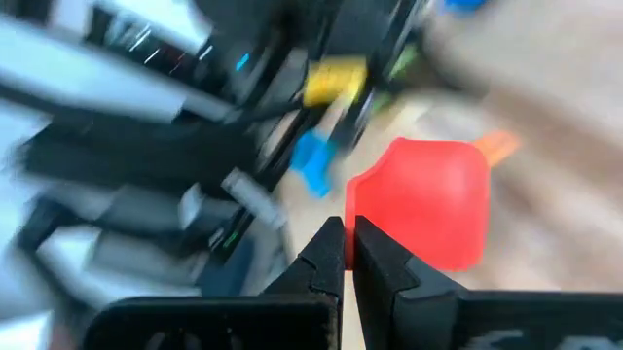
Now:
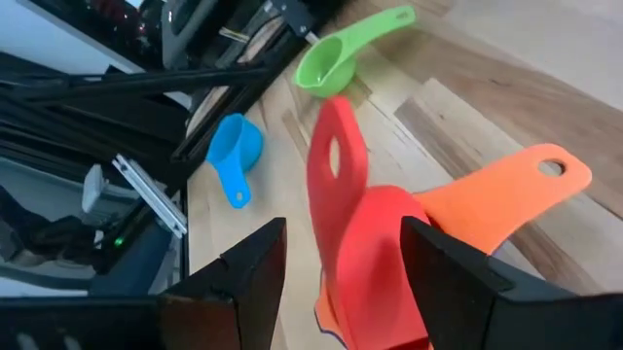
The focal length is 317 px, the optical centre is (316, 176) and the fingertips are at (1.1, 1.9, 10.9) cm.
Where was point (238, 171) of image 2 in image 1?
[317, 172]
